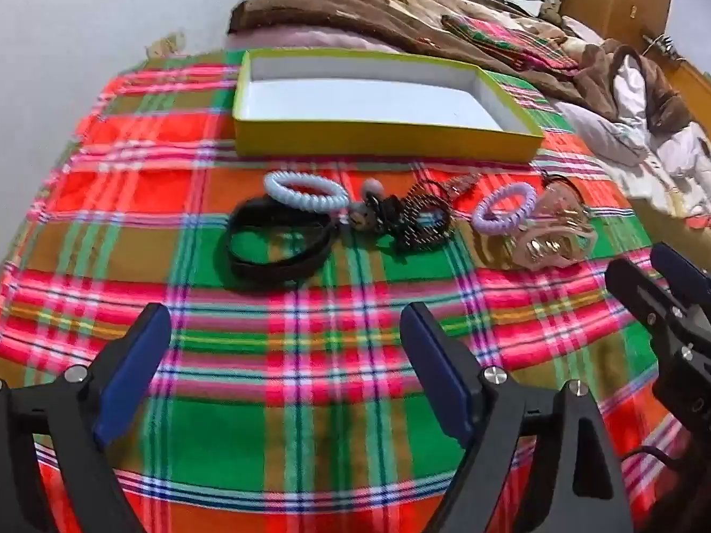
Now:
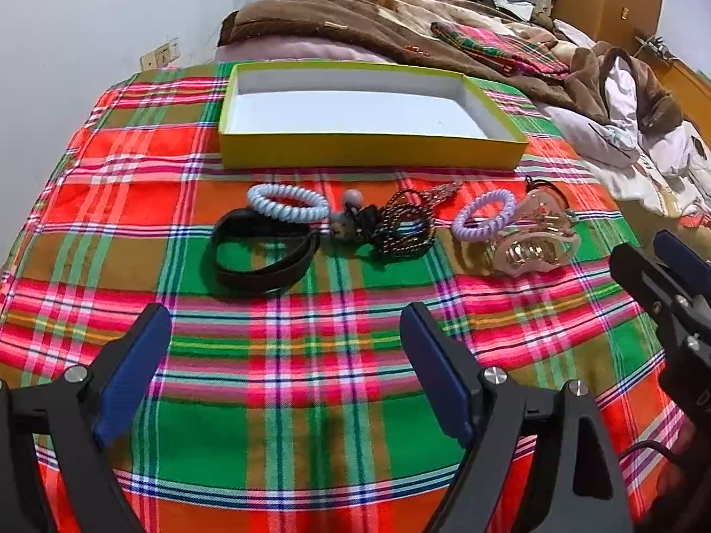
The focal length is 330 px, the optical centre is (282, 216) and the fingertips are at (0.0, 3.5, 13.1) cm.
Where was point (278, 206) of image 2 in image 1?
[296, 195]
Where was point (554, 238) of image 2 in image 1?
[572, 233]
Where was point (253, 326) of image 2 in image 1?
[271, 320]
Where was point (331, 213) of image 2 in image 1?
[351, 203]
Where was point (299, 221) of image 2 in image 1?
[320, 211]
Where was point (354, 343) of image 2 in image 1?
[376, 338]
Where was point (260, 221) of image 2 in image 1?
[278, 210]
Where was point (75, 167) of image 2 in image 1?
[81, 154]
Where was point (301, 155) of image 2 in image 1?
[317, 143]
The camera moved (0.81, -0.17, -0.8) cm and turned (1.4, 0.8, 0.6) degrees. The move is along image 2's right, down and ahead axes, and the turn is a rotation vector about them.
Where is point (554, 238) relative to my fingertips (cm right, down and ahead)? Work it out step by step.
Same point in image 1: (572, 233)
Lens distortion: too large to triangulate
Depth by eye ≈ 15.4 cm
Right of the camera ≈ 17.1 cm
Down from the camera ≈ 1.4 cm
From the fingertips = (right, down, depth) - fingertips = (17.1, 1.4, 15.4) - (0.0, 3.5, 13.1) = (17.1, -2.1, 2.3) cm
Is that point where the fingertips would close? no
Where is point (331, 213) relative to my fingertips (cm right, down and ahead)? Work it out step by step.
Same point in image 1: (351, 203)
Lens distortion: small
Without the rotation = (351, 203) rotated by (-1.4, -0.8, -0.6) degrees = (346, 210)
Disparity in x = 346 - 331 = 15 px
Pixels from centre = 346 - 282 = 64 px
Depth = (focal length · move right - pixels from centre · move ahead) / disparity = (330 · 0.81 - 64 · (-0.8)) / 15 = (267.3 - (-51.2)) / 15 = 318.5 / 15 = 21.2 cm
Right of the camera = (x - centre x) · depth / focal length = (331 - 282) · 21.2 / 330 = 3.1 cm
Down from the camera = (y - centre y) · depth / focal length = (213 - 216) · 21.2 / 330 = -0.2 cm
From the fingertips = (right, down, depth) - fingertips = (3.1, -0.2, 21.2) - (0.0, 3.5, 13.1) = (3.1, -3.7, 8.1) cm
Is that point where the fingertips would close? no
